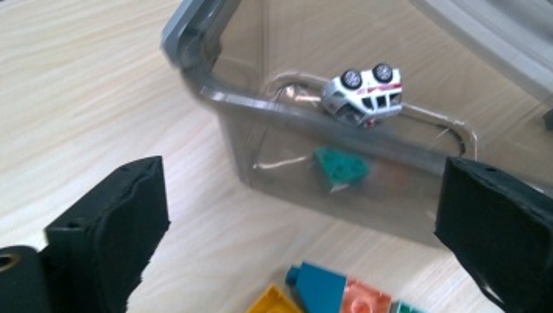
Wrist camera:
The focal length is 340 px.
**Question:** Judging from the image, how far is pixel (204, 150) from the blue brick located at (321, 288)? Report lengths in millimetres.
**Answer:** Around 142 mm.

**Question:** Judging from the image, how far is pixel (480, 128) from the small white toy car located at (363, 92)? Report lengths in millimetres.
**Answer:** Around 132 mm.

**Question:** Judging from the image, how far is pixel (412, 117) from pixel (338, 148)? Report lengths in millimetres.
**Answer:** Around 193 mm.

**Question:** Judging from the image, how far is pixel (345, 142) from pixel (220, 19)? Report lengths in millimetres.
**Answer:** Around 98 mm.

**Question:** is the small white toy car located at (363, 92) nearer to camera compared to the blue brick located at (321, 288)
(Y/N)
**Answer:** N.

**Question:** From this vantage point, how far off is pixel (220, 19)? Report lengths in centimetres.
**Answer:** Around 18.1 cm.

